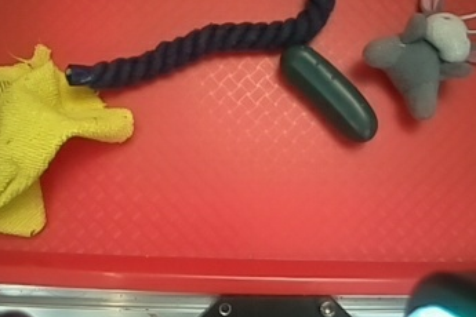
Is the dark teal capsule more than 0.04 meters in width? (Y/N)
N.
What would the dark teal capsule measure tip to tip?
It's about 0.072 meters long.
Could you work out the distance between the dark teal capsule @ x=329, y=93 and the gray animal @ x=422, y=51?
roughly 0.060 meters
